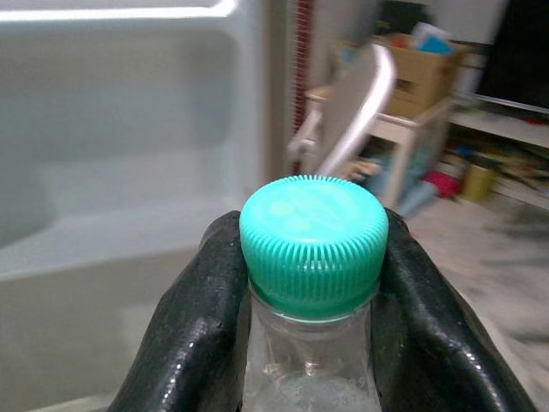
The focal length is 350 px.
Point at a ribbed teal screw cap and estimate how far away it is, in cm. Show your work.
Position in the image: (313, 231)
Opposite edges: (242, 247), (385, 247)
Size in pixels = 385 - 242 = 143 px
Physical size ~ 2.9 cm
Distance = focal length * physical size / size in pixels = 350 * 2.9 / 143 = 7.1 cm
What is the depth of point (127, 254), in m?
0.35
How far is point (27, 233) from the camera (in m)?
0.37
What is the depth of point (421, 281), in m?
0.06
